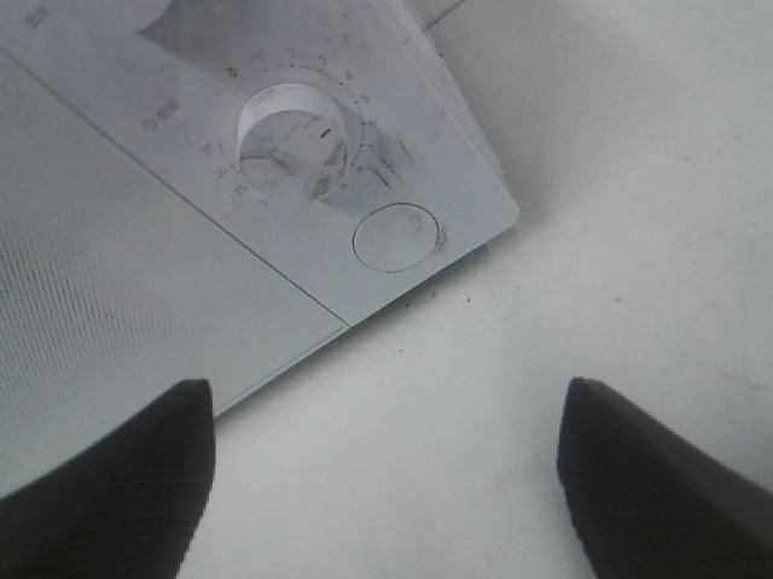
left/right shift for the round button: right 7 millimetres
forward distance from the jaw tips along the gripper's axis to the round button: 134 millimetres
